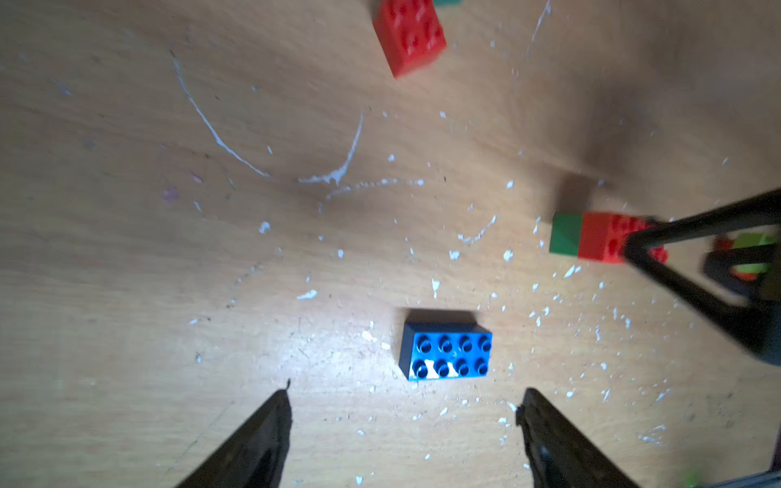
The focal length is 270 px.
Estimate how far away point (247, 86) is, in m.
0.15
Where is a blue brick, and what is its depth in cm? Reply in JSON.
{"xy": [440, 348], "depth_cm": 18.6}
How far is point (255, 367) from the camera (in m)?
0.17
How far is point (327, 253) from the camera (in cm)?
17.6
